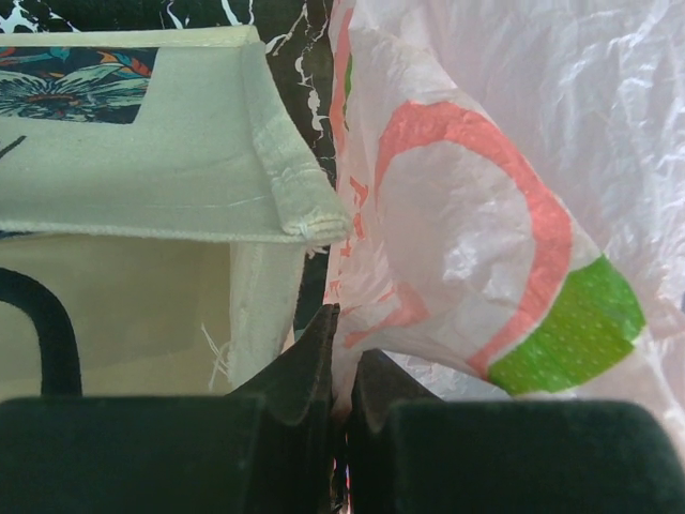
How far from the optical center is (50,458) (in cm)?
3.0

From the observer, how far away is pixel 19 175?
119mm

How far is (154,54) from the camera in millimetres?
234

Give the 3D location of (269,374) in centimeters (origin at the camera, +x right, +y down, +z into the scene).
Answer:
(-1.4, 2.3, 8.9)

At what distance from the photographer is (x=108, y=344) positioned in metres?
0.26

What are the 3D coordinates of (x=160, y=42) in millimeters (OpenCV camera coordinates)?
(-102, -120, 258)

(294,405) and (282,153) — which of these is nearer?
(294,405)

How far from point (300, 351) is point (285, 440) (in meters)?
0.06

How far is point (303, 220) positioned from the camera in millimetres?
88

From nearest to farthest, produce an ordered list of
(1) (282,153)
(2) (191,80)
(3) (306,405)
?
(3) (306,405) → (1) (282,153) → (2) (191,80)

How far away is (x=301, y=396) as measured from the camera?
0.255 ft

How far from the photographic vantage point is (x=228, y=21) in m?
0.28

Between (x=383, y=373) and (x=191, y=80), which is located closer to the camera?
(x=383, y=373)

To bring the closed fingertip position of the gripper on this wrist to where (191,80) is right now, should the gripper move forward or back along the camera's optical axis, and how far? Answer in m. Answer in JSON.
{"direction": "forward", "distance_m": 0.059}

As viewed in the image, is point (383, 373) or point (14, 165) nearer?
point (383, 373)

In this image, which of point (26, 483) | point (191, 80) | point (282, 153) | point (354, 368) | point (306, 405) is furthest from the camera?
point (191, 80)

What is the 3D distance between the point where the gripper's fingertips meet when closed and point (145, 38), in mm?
214

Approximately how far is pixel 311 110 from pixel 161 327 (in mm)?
176

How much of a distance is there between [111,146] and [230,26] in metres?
0.18

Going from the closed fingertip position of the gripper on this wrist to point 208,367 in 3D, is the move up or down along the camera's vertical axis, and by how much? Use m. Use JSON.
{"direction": "down", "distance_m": 0.047}

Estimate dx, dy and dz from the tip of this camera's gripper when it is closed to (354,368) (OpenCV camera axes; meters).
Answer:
(0.004, 0.004, -0.054)

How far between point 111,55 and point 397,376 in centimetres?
22.0

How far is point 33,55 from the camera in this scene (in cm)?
22.0

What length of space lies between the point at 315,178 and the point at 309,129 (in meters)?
0.25

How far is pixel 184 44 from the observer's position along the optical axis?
0.26 meters

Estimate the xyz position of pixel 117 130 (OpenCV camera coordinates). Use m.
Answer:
(-0.076, -0.043, 0.156)

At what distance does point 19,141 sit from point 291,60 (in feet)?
0.66
